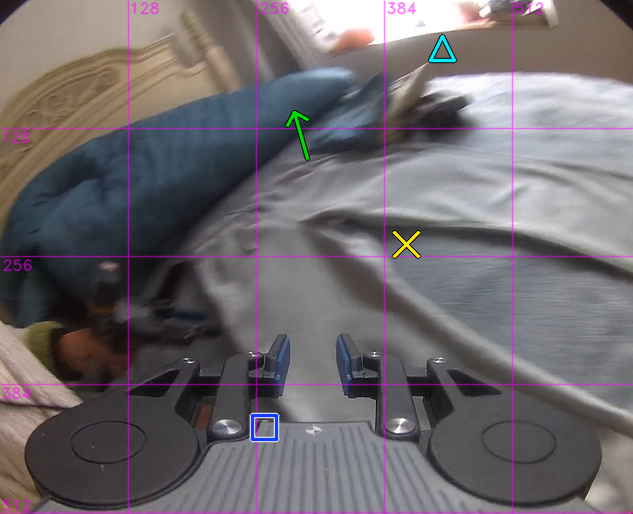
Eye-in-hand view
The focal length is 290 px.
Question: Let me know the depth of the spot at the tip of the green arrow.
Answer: about 84.9 cm

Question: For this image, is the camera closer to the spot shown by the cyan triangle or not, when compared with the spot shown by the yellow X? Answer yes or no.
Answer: no

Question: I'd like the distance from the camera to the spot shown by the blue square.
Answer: about 5.6 cm

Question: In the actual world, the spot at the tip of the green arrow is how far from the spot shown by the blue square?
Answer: about 96.2 cm

